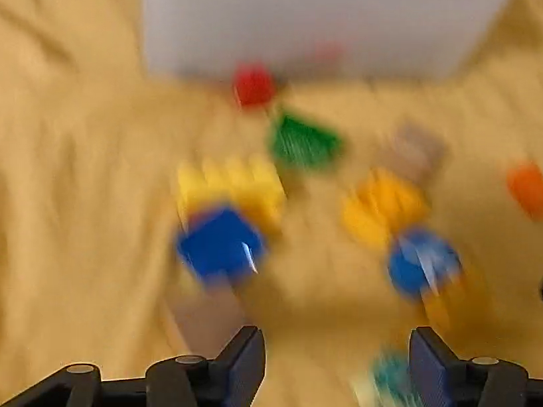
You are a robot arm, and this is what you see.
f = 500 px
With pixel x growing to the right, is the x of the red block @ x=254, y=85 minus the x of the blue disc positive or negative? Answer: negative
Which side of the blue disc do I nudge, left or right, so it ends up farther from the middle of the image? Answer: left
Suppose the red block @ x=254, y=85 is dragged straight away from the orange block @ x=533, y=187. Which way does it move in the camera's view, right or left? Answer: left
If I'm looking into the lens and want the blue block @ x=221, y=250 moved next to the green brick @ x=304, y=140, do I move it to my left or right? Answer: left
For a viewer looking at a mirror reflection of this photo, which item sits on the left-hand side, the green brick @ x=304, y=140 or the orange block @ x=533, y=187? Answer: the orange block
